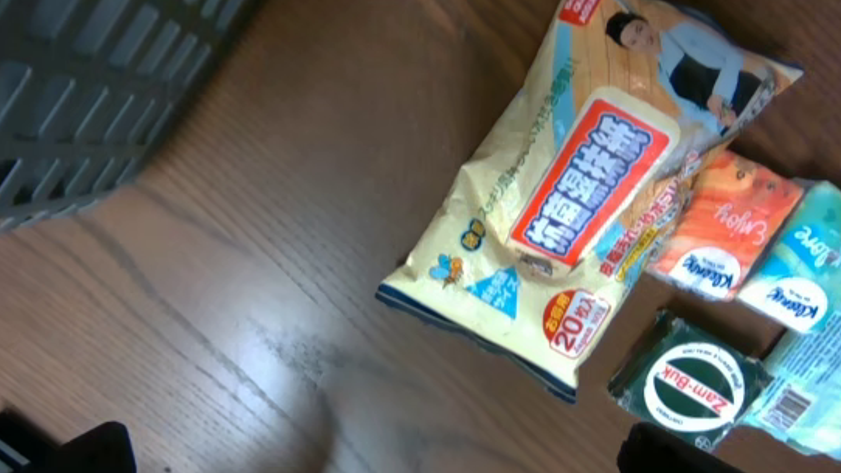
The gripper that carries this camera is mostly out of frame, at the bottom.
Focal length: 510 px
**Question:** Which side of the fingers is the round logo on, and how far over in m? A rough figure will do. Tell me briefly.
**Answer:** Around 0.19 m right.

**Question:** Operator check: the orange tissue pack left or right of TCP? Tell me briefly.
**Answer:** Pretty sure it's right.

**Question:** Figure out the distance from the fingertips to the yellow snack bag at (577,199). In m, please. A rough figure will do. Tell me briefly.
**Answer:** About 0.22 m.

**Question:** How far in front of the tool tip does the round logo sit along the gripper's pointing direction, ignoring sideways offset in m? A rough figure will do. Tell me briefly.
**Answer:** About 0.16 m along the axis.

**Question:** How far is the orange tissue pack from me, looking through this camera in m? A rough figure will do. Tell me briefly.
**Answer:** 0.27 m.

